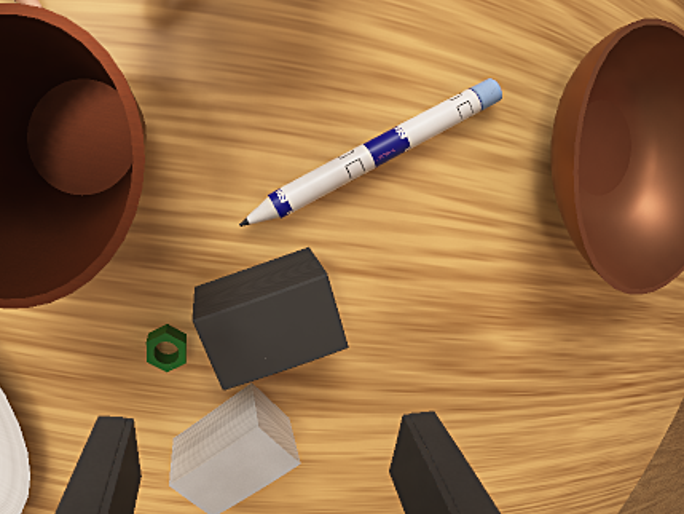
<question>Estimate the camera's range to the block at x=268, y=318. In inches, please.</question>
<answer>7.5 in</answer>
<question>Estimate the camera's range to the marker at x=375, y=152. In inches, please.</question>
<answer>8.3 in</answer>
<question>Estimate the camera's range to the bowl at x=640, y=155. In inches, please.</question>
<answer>10.4 in</answer>
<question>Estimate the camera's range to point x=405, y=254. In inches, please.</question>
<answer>9.6 in</answer>
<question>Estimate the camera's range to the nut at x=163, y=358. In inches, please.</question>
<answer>8.7 in</answer>
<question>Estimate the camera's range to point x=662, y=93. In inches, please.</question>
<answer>9.4 in</answer>
